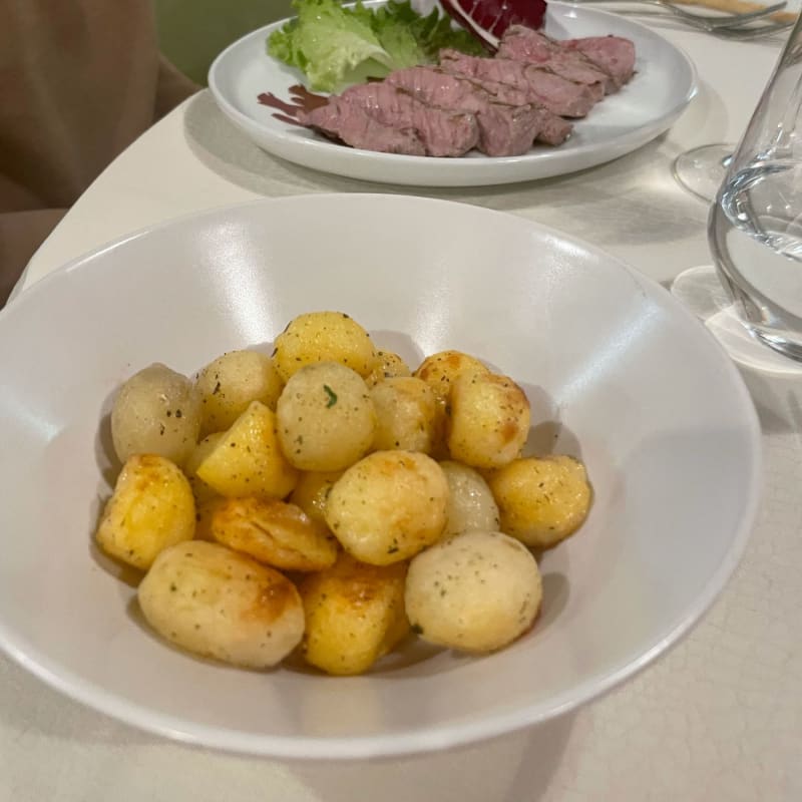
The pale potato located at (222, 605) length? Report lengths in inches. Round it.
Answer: 2 in
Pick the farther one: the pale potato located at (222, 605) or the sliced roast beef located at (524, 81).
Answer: The sliced roast beef
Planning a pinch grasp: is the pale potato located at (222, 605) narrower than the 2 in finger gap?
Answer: Yes
